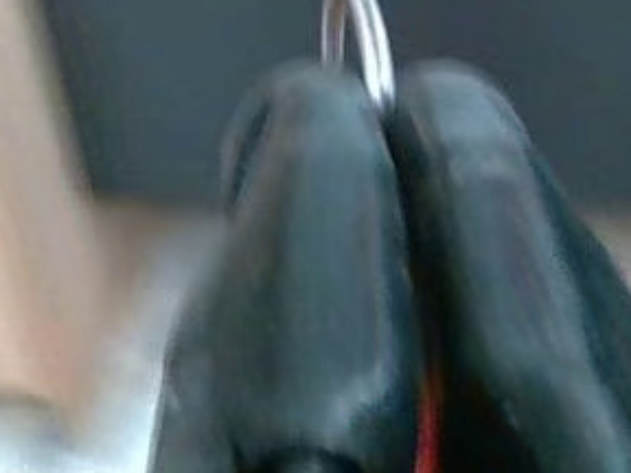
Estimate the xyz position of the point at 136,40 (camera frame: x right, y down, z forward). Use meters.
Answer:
(-0.181, -0.197, 0.867)

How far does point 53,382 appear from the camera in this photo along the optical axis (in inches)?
38.06

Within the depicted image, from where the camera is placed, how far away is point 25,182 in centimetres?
87.6

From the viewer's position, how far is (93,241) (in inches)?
41.12

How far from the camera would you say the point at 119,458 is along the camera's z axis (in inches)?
40.47

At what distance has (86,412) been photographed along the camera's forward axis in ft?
3.460

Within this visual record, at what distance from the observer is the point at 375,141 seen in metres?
0.073

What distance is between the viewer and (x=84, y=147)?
0.964m

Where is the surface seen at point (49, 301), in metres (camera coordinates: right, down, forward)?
(-0.281, 0.065, 0.940)

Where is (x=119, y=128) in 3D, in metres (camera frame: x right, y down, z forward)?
(-0.213, -0.118, 0.941)

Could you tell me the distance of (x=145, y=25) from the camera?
2.800ft

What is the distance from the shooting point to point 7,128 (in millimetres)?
836
